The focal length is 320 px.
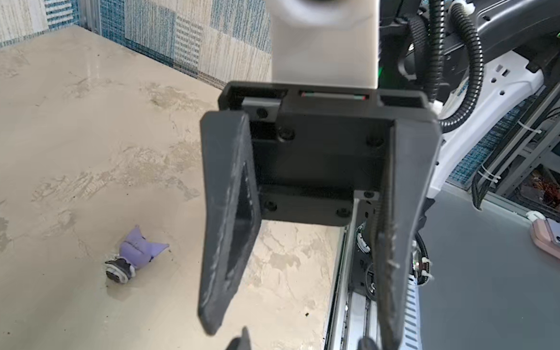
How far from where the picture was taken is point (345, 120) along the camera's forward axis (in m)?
0.138

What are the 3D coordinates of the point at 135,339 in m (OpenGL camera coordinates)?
(-0.153, -0.164, -0.361)

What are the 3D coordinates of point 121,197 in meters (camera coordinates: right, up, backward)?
(-0.225, -0.030, -0.484)

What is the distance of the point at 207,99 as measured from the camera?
0.727m

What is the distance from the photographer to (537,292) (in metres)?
0.577

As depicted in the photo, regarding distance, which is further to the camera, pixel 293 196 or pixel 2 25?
pixel 2 25

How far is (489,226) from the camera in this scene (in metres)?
0.681

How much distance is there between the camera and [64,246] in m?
0.412

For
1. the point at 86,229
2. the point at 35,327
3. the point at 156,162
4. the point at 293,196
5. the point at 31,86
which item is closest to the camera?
the point at 293,196

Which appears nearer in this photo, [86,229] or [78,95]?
[86,229]

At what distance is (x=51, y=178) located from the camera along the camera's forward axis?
475mm

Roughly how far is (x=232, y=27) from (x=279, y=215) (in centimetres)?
66.2

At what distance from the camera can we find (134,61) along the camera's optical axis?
74.8 centimetres

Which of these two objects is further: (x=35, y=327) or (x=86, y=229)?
(x=86, y=229)

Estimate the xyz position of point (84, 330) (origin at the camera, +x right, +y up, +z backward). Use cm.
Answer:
(-20.2, -15.1, -35.5)

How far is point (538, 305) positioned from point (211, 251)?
2.262 feet

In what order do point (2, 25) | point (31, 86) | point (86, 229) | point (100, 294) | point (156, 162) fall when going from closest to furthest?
point (100, 294) < point (86, 229) < point (156, 162) < point (31, 86) < point (2, 25)

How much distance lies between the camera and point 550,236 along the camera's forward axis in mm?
659

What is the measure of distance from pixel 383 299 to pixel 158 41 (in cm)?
86.0

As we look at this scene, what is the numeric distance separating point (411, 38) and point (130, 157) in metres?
0.471

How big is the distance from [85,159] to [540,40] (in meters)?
0.615

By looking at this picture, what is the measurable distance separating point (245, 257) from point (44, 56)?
2.383 ft

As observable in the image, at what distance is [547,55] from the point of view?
332 millimetres
